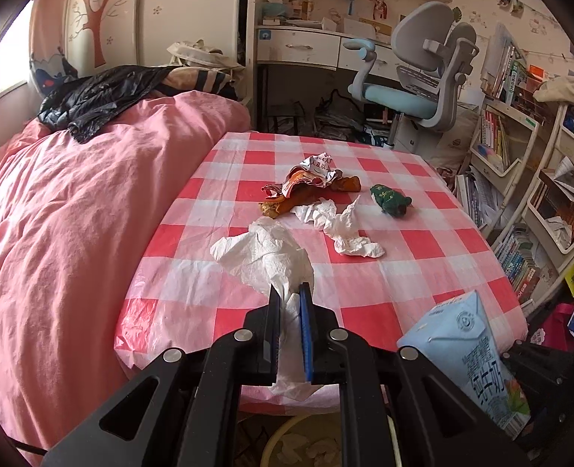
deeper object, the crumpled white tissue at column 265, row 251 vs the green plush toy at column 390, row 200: The green plush toy
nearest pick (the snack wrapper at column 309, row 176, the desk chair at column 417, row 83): The snack wrapper
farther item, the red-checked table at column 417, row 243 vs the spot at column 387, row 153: The spot at column 387, row 153
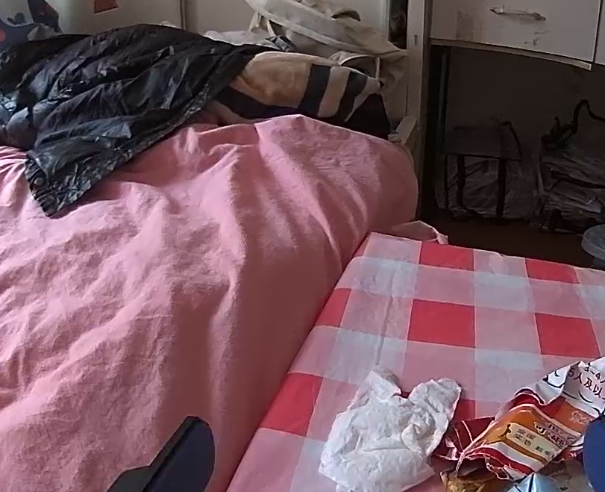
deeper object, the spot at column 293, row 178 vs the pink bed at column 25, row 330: The spot at column 293, row 178
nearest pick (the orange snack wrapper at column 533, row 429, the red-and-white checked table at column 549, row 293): The orange snack wrapper
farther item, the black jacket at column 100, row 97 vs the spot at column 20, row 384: The black jacket at column 100, row 97
